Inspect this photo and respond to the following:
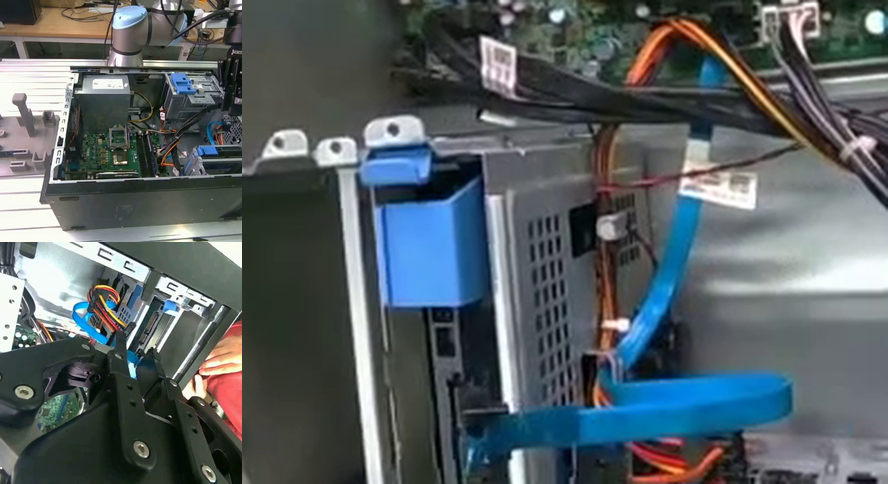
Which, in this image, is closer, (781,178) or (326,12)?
(326,12)

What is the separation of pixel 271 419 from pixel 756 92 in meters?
0.183

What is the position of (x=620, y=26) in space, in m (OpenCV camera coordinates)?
(0.021, -0.083, 0.339)

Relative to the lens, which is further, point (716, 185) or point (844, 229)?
point (844, 229)

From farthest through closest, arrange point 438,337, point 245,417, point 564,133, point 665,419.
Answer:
point 564,133 → point 245,417 → point 438,337 → point 665,419

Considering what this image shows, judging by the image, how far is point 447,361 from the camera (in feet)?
0.747

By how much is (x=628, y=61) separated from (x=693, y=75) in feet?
0.097

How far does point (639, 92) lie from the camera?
10.93 inches

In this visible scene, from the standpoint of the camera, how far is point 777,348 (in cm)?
35.4

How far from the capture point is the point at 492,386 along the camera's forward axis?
0.234 m

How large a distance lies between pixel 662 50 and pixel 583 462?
0.163 metres

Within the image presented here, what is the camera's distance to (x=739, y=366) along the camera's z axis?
0.360 m

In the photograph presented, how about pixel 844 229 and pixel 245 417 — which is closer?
pixel 245 417

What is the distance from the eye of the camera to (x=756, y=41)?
1.015 ft

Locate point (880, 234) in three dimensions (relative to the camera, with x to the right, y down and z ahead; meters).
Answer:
(0.116, -0.003, 0.334)

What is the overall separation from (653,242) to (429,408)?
14.2 cm

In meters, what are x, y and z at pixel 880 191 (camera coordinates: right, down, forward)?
(0.090, -0.015, 0.258)

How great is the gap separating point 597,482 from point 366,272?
86mm

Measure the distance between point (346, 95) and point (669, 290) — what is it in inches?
5.37

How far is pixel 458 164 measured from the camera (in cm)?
23.3

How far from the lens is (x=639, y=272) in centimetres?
32.0

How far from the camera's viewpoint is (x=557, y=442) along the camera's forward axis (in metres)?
0.185

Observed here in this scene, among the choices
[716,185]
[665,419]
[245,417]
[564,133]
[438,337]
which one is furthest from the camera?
[564,133]
